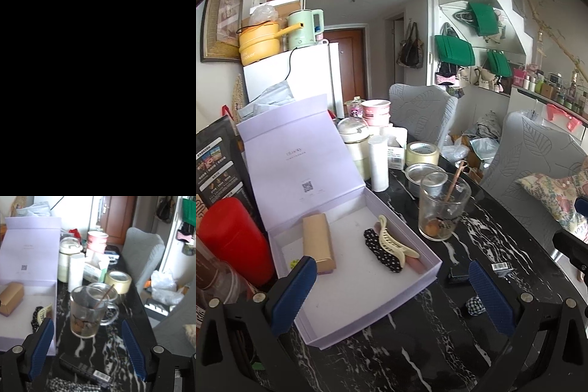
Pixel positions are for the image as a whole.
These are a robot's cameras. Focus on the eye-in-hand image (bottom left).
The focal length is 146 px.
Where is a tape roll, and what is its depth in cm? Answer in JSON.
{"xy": [118, 281], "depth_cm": 52.0}
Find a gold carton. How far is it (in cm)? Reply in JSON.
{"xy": [11, 298], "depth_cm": 35.3}
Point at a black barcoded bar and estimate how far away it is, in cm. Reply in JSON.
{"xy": [86, 371], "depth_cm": 24.4}
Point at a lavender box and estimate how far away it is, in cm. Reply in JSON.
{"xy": [8, 340], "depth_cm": 25.2}
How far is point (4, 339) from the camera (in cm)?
24.9
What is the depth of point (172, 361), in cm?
6.5
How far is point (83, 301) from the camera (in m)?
0.35
